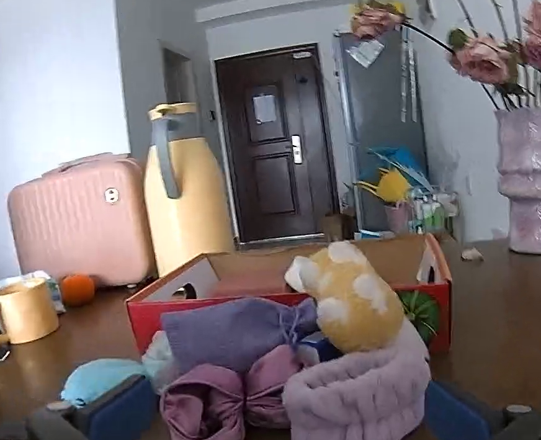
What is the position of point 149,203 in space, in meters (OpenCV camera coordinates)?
(-0.205, -0.031, 0.767)

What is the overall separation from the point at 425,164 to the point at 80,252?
283.8 cm

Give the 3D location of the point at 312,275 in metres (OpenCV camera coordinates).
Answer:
(0.034, 0.044, 0.363)

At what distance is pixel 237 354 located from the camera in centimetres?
33.7

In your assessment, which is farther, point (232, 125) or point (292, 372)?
point (232, 125)

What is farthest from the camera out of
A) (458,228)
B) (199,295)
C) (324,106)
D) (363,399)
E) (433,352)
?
(324,106)

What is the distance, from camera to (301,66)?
16.198ft

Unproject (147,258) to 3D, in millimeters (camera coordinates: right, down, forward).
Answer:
(-224, 67, 819)

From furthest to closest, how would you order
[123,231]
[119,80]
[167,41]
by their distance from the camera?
[167,41]
[119,80]
[123,231]

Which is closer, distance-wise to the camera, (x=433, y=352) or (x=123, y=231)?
(x=433, y=352)

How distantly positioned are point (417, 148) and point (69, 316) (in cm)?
292.7

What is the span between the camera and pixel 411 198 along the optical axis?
2.471 meters

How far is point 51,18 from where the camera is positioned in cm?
298.1

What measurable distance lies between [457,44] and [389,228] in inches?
105.94

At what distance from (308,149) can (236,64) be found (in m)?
1.292

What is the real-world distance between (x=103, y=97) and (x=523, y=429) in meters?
3.297

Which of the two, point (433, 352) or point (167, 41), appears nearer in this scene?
point (433, 352)

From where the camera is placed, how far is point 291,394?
0.280 metres

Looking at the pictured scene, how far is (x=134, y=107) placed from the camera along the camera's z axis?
3195 mm

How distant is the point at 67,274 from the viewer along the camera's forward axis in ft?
2.740

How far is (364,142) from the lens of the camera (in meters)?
3.281

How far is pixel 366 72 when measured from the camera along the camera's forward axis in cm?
317.8

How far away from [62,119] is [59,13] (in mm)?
834
